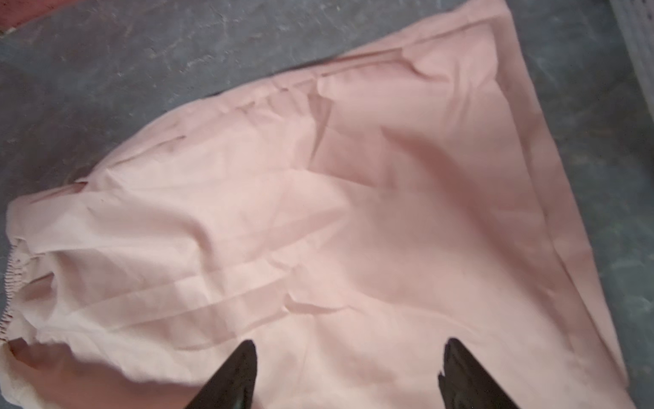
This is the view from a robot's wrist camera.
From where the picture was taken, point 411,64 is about 198mm away.
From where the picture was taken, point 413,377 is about 189mm away.
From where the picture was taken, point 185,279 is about 261mm away.
